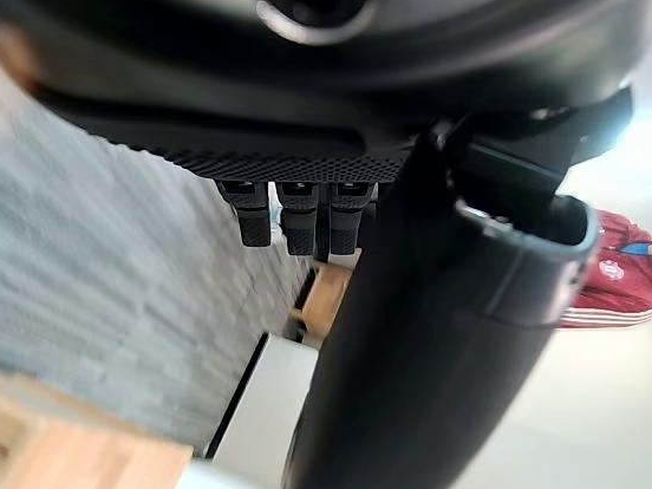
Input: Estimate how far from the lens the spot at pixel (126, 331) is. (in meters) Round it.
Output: 1.09 m
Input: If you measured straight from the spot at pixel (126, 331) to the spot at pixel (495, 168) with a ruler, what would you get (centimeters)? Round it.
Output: 125 cm
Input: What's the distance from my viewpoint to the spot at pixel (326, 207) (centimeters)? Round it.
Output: 19 cm
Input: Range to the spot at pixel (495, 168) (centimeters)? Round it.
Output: 6 cm
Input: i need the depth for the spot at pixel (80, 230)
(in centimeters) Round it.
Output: 87 cm
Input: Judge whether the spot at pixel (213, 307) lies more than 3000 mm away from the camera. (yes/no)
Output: no
